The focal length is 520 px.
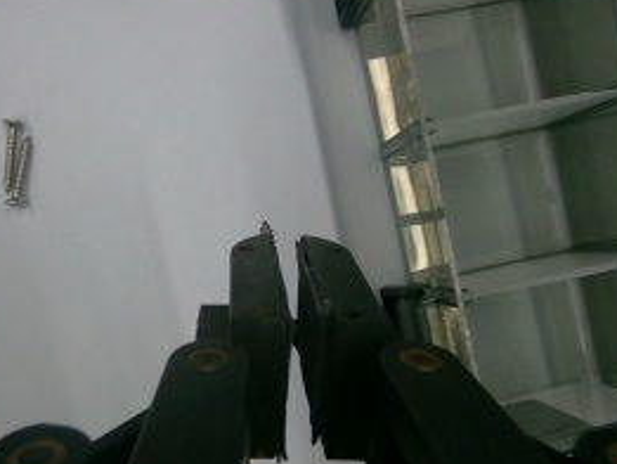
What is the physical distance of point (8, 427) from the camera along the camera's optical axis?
0.160 m

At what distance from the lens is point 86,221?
0.169m

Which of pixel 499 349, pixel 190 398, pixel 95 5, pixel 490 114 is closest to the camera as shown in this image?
pixel 190 398

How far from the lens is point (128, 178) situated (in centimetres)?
17.2

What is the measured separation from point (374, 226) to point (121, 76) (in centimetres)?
10.3

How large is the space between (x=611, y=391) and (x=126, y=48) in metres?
0.204

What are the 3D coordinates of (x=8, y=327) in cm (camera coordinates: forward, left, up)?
(16.2, 10.2, -3.3)

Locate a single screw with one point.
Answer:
[268, 228]

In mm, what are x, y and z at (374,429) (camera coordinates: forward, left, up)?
(73, -9, -28)

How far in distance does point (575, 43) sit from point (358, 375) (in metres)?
0.153

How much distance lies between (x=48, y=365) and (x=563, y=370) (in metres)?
0.183

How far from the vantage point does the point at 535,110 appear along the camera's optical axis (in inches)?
6.25

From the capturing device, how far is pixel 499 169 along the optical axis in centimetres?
19.6

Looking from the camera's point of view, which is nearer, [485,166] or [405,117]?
[405,117]

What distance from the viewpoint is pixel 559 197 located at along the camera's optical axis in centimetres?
19.8

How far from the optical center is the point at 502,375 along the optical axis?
0.633 ft

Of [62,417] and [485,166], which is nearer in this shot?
[62,417]

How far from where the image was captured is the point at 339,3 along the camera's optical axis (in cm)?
18.2
